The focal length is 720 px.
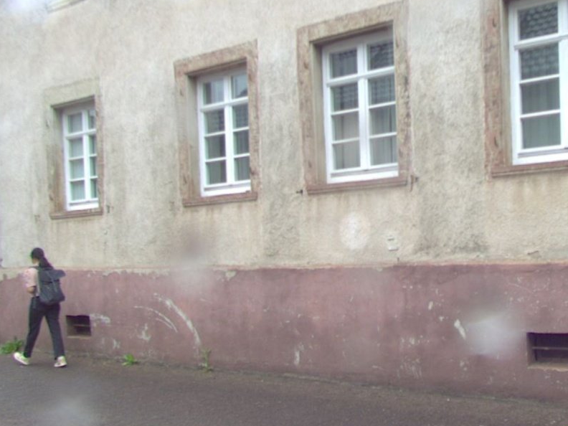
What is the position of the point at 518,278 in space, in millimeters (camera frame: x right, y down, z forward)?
(2009, 541, 5936)

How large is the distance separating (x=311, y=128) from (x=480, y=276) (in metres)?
2.47

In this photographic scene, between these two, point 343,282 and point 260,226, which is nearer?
point 343,282

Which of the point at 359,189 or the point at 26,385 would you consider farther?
the point at 26,385

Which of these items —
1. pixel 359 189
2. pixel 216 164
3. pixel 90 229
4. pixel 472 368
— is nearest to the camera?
pixel 472 368

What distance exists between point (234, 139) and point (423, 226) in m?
2.90

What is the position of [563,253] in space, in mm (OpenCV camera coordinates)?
(2349, 323, 5779)

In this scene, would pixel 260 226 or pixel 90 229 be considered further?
pixel 90 229

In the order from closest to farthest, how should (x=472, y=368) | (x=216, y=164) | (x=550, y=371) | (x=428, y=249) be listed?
(x=550, y=371)
(x=472, y=368)
(x=428, y=249)
(x=216, y=164)

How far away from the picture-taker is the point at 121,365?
949 cm

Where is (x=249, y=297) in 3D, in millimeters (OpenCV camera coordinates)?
(-369, 931, 8083)

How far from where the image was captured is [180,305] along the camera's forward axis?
8.85 metres

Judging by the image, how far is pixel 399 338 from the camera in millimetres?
6749

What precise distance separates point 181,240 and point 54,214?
2.68 meters

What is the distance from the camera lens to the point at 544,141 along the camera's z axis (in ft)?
21.4

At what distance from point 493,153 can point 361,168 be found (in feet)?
5.14

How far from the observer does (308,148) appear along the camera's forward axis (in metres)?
7.64

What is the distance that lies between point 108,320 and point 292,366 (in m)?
3.21

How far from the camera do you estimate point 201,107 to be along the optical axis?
29.4 ft

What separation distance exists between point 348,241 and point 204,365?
2485mm

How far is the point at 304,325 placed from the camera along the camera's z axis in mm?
7556

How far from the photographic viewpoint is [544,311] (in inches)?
227

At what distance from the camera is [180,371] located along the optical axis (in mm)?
8731
